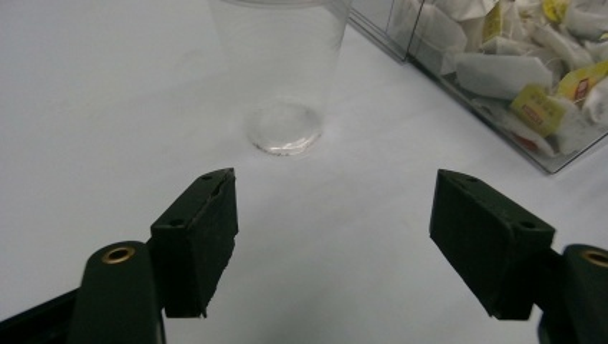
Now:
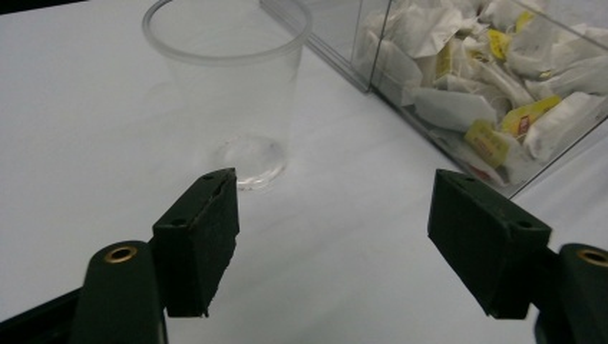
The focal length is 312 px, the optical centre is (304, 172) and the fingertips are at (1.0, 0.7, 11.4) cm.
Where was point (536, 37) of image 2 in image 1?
out of view
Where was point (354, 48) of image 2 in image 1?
[391, 15]
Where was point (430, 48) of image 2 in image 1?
[479, 8]
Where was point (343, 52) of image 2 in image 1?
[378, 21]
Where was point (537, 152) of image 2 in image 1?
[598, 116]
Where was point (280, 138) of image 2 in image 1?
[316, 105]
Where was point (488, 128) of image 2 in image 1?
[541, 92]
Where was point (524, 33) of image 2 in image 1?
out of view
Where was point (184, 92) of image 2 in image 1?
[227, 48]
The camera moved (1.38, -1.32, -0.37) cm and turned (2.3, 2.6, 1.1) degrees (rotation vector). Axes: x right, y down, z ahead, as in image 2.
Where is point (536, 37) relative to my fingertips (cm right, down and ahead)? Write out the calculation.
Same point in image 1: out of view, so can't triangulate
Depth ≈ 16.7 cm
Right of the camera ≈ 12.6 cm
Down from the camera ≈ -7.3 cm
Offset = (right, down, depth) − fingertips = (12.6, -7.3, 16.7) − (1.0, 0.7, 11.4) = (11.6, -8.0, 5.3) cm
Would the fingertips close on that exact spot? no
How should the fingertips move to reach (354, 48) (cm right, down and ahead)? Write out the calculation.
Same point in image 1: (391, 15)
Lens distortion: small
Without the rotation = (391, 15) rotated by (-2.3, -2.6, -1.1) degrees = (372, 31)
Shift in x = 372 − 354 = 18 px
Pixels from centre = 372 − 304 = 68 px
Depth = (focal length × move right − pixels from centre × move ahead) ÷ shift = (312 × 1.38 − 68 × (-0.37)) ÷ 18 = (430.56 − (-25.16)) ÷ 18 = 455.72 ÷ 18 = 25.3 cm
Right of the camera = (x − centre x) × depth ÷ focal length = (354 − 304) × 25.3 ÷ 312 = 4.1 cm
Down from the camera = (y − centre y) × depth ÷ focal length = (48 − 172) × 25.3 ÷ 312 = -10.1 cm
Offset = (right, down, depth) − fingertips = (4.1, -10.1, 25.3) − (1.0, 0.7, 11.4) = (3.1, -10.8, 13.9) cm
Would the fingertips close on that exact spot? no
